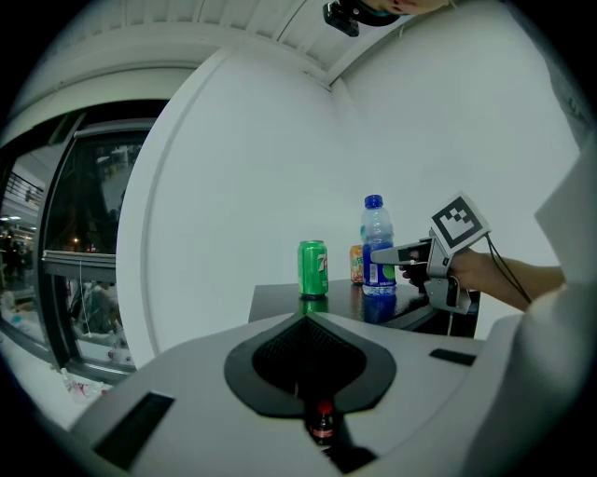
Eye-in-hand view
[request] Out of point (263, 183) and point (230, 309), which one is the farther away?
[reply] point (263, 183)
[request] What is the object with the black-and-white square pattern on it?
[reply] It is a white marker block attached to a hand-held gripper.
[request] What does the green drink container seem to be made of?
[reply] Metal
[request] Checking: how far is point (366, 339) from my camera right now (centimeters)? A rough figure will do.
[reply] approx. 6 cm
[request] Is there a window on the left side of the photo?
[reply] Yes, there is.
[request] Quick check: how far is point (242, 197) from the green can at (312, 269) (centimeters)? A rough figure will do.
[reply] approx. 38 cm
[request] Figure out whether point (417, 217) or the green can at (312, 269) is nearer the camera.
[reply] the green can at (312, 269)
